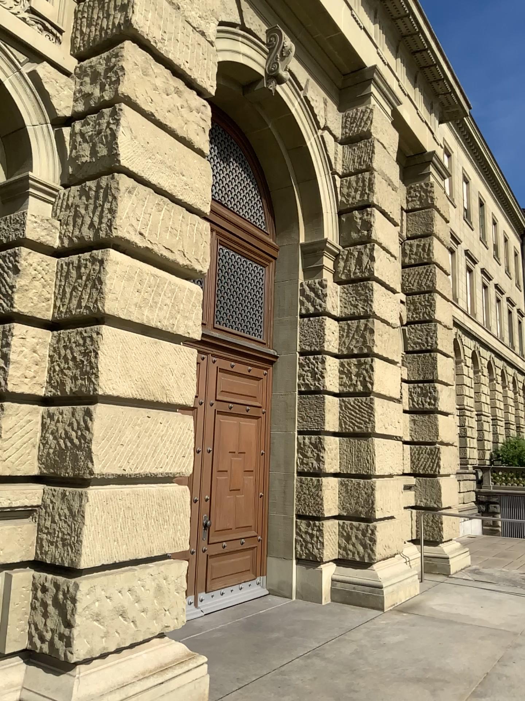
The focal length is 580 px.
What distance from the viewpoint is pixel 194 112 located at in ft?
15.1

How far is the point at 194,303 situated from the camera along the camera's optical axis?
4.39 metres

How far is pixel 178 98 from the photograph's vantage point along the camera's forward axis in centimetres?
446

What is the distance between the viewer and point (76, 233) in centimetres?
397

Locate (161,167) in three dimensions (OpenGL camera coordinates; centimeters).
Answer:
(-71, 125, -416)

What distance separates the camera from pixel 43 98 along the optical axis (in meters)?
4.09

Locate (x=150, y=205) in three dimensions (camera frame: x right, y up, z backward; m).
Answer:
(-0.77, 0.95, -4.04)

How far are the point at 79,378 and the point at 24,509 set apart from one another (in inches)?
34.0

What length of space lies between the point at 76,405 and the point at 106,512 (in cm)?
69

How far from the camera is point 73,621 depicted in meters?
3.34

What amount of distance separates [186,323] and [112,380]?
30.7 inches

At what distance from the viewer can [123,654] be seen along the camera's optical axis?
11.7 feet

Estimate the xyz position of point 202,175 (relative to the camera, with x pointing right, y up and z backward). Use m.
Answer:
(-0.47, 1.32, -4.61)

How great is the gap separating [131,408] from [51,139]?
198 centimetres

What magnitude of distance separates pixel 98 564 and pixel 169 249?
2123mm

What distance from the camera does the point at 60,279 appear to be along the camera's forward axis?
389 centimetres

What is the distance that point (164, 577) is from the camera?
3869 mm
